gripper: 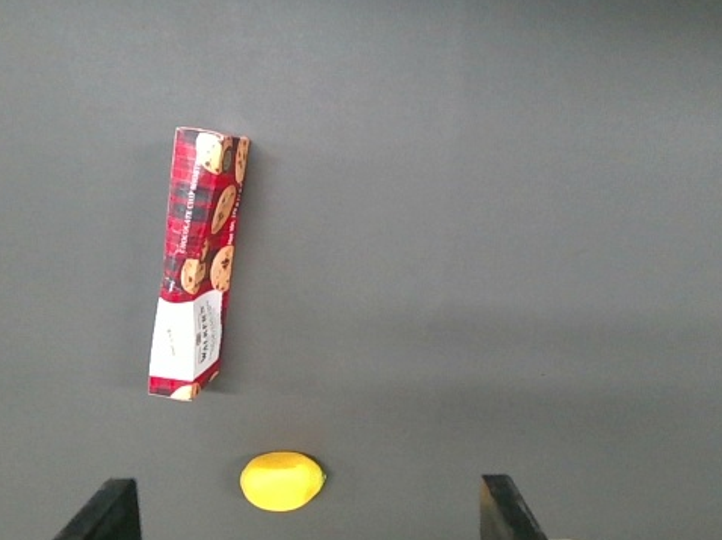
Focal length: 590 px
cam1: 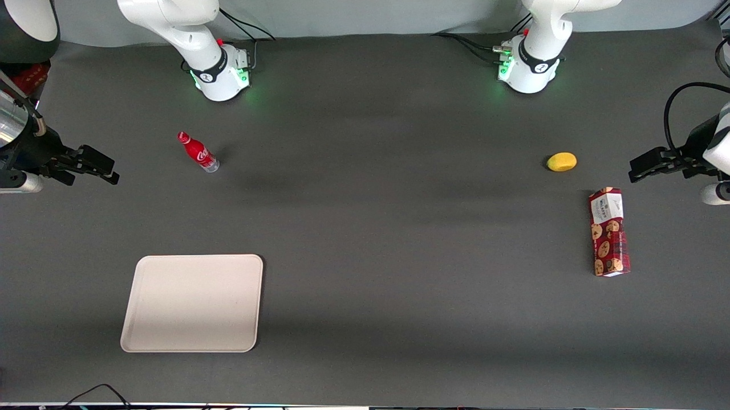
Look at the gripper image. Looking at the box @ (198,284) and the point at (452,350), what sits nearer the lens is the box @ (198,284).
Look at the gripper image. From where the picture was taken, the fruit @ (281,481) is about 22.0 inches away.
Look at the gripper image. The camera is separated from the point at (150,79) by 20.8 inches.
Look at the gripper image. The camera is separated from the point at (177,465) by 23.3 inches.
